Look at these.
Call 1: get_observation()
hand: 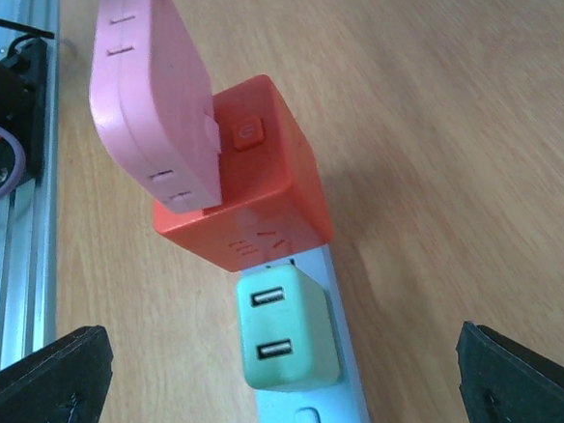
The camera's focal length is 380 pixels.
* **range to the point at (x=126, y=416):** 21 centimeters
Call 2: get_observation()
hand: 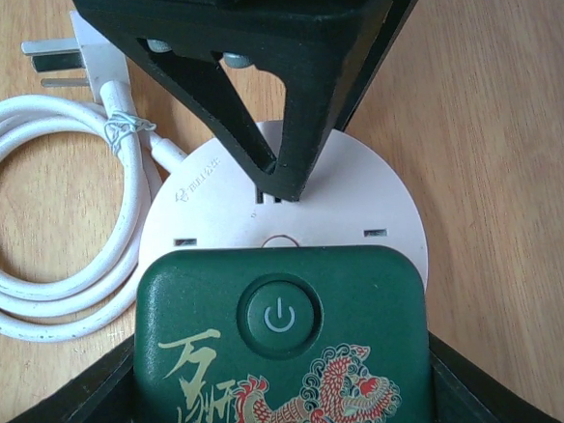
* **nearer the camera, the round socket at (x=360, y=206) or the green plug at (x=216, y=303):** the green plug
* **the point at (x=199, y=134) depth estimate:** 17 centimeters
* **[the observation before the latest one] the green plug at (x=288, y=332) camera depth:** 13 centimeters
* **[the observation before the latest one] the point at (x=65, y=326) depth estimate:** 26 centimeters
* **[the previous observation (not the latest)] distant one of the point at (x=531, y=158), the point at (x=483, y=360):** the point at (x=531, y=158)
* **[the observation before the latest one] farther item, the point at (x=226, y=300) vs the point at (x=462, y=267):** the point at (x=226, y=300)
